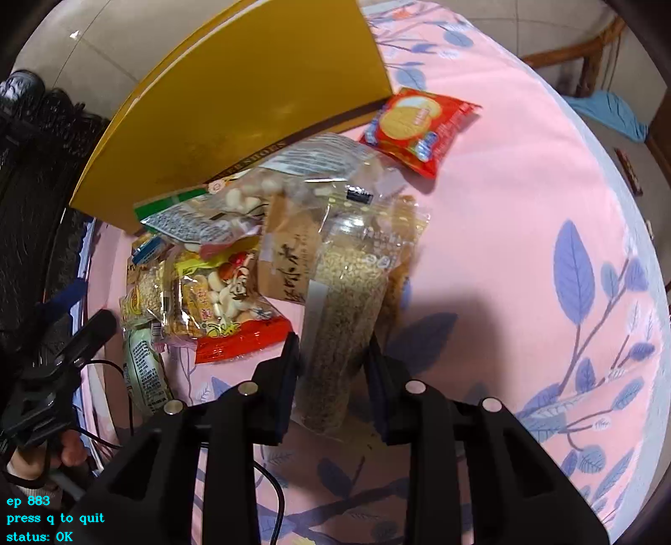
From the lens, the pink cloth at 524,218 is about 11.5 cm away.
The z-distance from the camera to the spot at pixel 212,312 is 15.1 cm.
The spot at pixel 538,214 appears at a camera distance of 11.1 cm.
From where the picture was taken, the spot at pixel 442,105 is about 12.9 cm away.
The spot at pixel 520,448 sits 4.4 cm from the camera.
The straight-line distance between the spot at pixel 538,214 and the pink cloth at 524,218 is 1.1 cm.
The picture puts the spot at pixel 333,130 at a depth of 17.6 cm.
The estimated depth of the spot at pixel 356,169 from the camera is 11.1 cm.
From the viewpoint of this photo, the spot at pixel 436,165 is 13.1 cm away.
